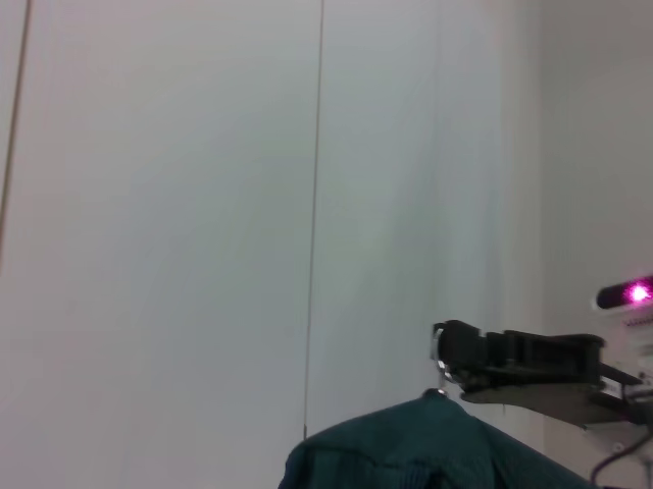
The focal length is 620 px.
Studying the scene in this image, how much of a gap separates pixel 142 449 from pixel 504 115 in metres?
1.106

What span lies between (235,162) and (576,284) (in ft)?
4.037

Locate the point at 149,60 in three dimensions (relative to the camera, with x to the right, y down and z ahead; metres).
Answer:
(-0.144, -0.159, 0.531)

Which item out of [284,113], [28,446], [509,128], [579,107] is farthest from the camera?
[579,107]

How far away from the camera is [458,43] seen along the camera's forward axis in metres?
1.138

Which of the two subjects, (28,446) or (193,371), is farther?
(193,371)

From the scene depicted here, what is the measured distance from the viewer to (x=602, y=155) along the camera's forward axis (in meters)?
1.590

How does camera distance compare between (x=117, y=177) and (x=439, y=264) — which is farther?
(x=439, y=264)

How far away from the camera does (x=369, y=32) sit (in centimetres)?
86.1

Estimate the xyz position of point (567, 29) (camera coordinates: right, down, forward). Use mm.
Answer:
(654, -579, 1658)

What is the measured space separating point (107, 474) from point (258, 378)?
0.615 ft

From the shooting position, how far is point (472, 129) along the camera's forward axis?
1.192 m

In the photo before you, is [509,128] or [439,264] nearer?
[439,264]

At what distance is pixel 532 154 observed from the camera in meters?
1.548

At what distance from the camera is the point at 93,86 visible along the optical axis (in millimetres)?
482

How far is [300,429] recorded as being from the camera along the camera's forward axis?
69.5 centimetres

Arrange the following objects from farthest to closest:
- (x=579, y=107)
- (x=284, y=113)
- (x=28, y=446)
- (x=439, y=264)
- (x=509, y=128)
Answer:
(x=579, y=107) → (x=509, y=128) → (x=439, y=264) → (x=284, y=113) → (x=28, y=446)

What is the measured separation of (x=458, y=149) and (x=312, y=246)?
20.07 inches

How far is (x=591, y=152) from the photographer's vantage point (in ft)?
5.255

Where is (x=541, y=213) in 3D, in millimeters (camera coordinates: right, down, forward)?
(573, -88, 1619)

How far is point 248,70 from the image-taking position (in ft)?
2.100

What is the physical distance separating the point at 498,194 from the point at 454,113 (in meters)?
0.277

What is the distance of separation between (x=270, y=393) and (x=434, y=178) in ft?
1.706
